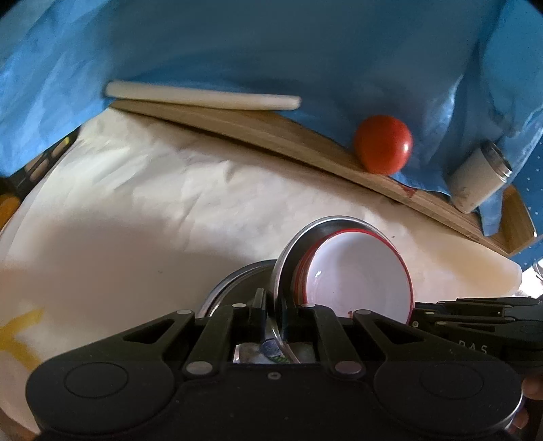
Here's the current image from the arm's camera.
[request] Checking: how far is the metal plate near column 285, row 268 from my camera right now?
[reply] 15.7 centimetres.
[request] Can you tell how far the point at column 226, row 227 is from the camera?
[reply] 27.7 centimetres.
[request] How much distance lies between the point at column 481, row 169 and the point at column 324, row 69, point to point?
[reply] 24.9 centimetres.
